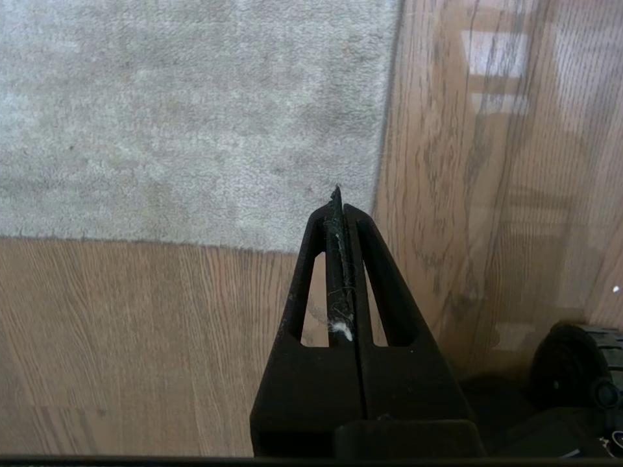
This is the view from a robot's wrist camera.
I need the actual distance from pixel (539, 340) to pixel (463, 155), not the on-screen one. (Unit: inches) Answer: 11.0 in
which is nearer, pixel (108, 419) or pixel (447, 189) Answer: pixel (447, 189)
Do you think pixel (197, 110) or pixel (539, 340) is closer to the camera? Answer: pixel (197, 110)
